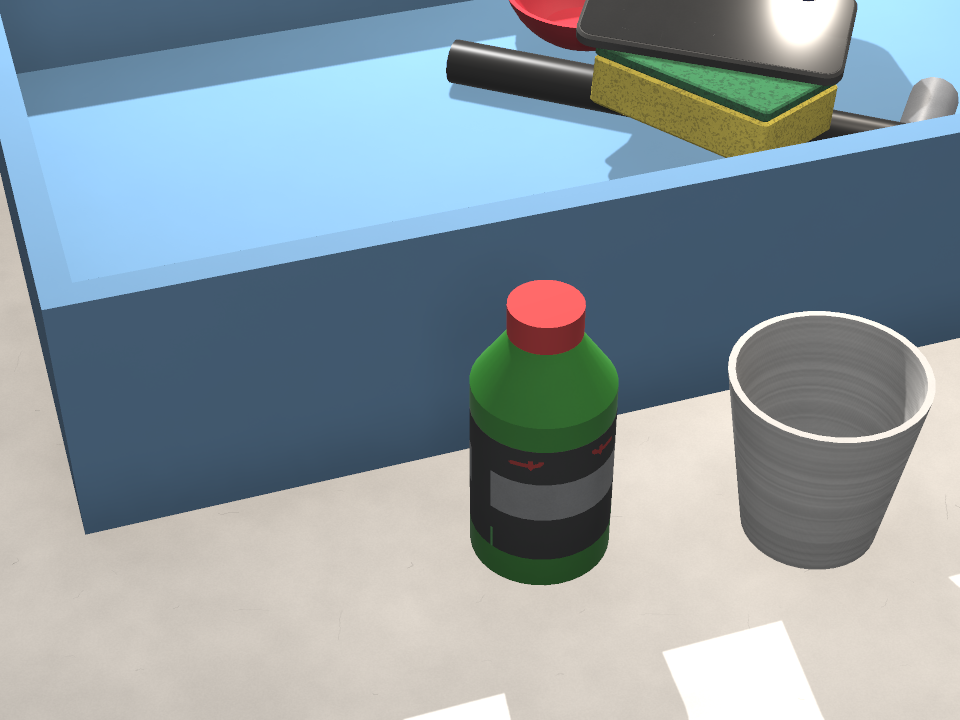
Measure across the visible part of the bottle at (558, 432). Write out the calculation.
Real size ≈ 5.7 cm
Endpoints: (469, 432), (615, 432)
Size in the image = 615 - 469 = 146 px
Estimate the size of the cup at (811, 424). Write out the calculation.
Real size ≈ 10.5 cm
Endpoints: (758, 549), (858, 316)
Size in the image = √((858 - 758)² + (549 - 316)²) = 254 px
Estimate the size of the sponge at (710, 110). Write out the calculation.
Real size ≈ 12.7 cm
Endpoints: (591, 92), (829, 128)
Size in the image = √((829 - 591)² + (128 - 92)²) = 241 px
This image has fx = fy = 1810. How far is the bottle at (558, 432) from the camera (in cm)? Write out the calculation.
Depth = focal length × real size / size in the image = 1810 × 5.7 / 146 = 70.7 cm
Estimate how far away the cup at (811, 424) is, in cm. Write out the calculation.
Depth = focal length × real size / size in the image = 1810 × 10.5 / 254 = 74.8 cm
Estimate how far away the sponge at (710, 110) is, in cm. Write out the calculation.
Depth = focal length × real size / size in the image = 1810 × 12.7 / 241 = 95.4 cm
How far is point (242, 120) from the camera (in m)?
1.01
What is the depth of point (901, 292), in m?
0.83
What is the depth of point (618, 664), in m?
0.71
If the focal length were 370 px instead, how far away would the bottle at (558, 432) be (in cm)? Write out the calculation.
Depth = focal length × real size / size in the image = 370 × 5.7 / 146 = 14.4 cm
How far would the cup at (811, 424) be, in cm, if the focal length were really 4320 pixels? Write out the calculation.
Depth = focal length × real size / size in the image = 4320 × 10.5 / 254 = 178.6 cm
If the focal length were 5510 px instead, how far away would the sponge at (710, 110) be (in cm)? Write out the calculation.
Depth = focal length × real size / size in the image = 5510 × 12.7 / 241 = 290.4 cm
